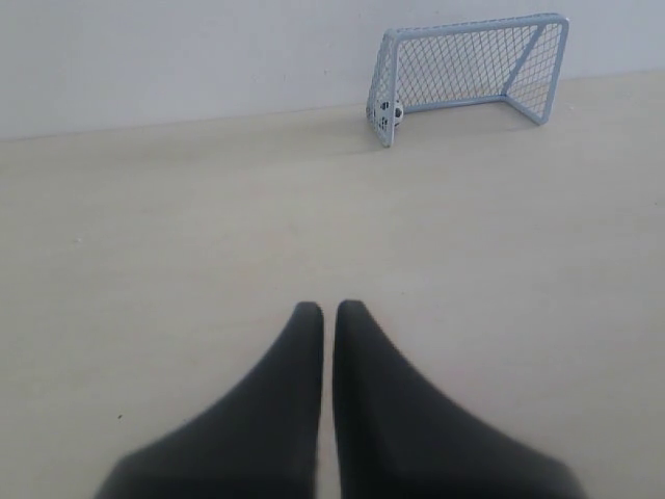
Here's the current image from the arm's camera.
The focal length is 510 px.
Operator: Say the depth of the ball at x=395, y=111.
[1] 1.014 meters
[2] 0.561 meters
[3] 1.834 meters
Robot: 2
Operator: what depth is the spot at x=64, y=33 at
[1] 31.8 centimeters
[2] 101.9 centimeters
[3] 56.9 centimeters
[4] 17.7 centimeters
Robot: 3
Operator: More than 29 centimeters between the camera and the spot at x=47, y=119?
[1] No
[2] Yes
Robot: 2
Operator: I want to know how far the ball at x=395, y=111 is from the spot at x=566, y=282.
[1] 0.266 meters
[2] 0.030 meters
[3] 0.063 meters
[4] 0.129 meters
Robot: 1
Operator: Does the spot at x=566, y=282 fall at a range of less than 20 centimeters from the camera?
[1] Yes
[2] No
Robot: 2
